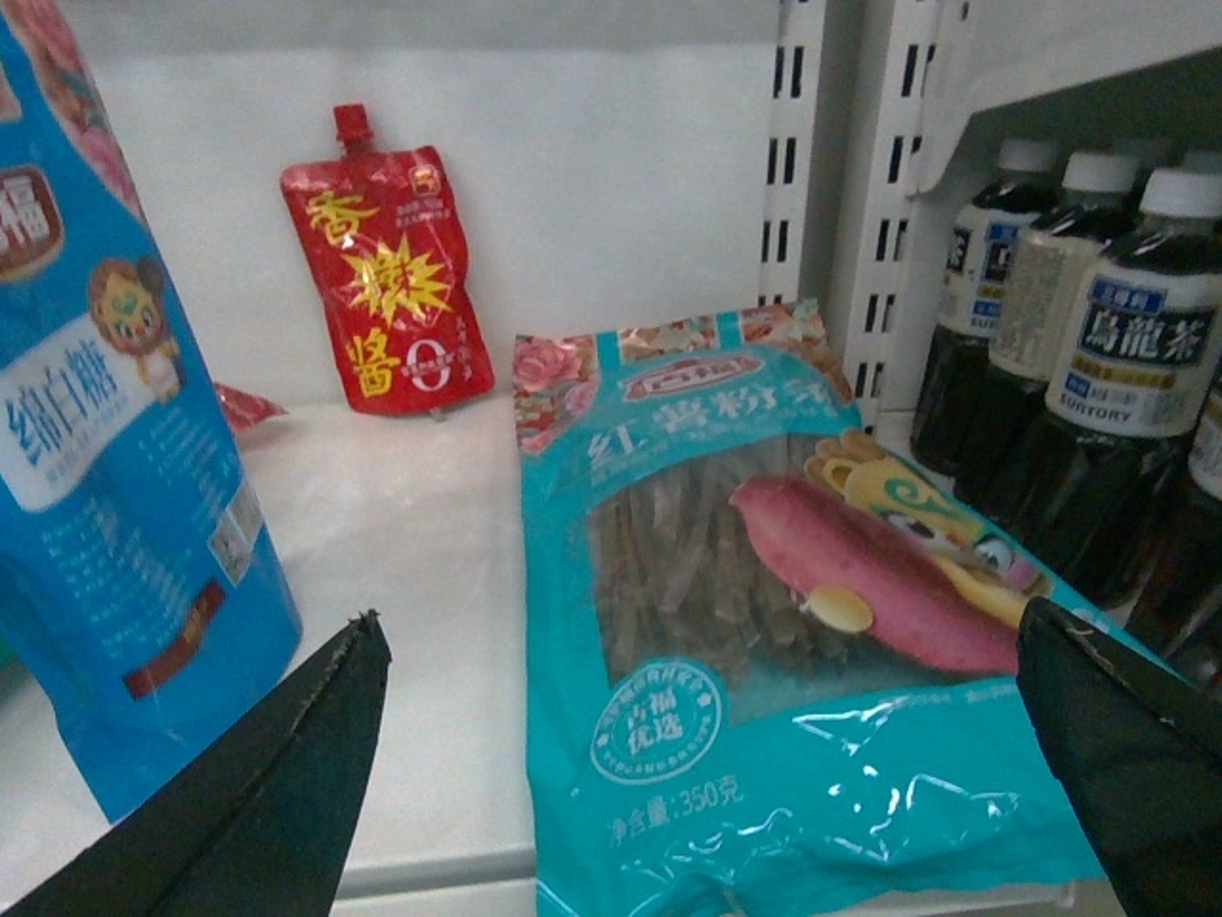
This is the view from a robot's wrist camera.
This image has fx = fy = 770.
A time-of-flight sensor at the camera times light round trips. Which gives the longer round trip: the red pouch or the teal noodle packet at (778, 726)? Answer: The red pouch
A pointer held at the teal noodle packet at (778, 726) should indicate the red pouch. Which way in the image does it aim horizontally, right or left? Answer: Left
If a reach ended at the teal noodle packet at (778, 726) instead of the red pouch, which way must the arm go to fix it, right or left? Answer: Left
